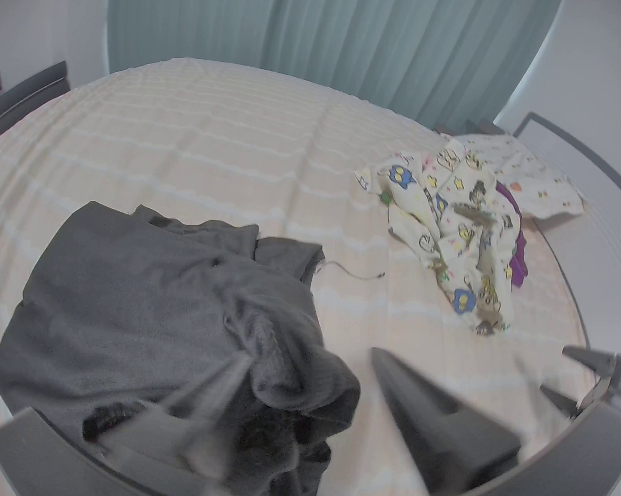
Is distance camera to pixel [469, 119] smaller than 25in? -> Nope
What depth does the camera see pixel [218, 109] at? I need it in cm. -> 38.5
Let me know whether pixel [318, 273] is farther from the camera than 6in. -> Yep
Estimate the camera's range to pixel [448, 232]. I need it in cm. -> 24.8
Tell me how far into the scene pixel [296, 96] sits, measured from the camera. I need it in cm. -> 58.0
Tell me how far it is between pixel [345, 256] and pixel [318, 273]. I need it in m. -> 0.040
